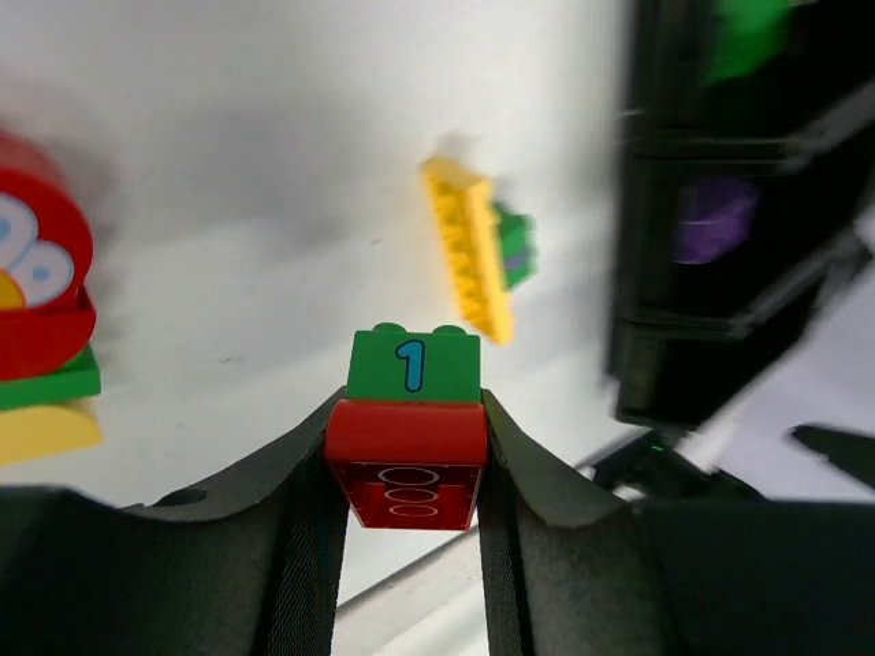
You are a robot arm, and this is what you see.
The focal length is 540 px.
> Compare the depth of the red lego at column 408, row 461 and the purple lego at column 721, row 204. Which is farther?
purple lego
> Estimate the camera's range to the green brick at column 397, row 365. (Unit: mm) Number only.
123
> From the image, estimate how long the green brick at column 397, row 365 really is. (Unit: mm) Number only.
30
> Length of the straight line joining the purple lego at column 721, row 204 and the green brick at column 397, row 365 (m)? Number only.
0.281
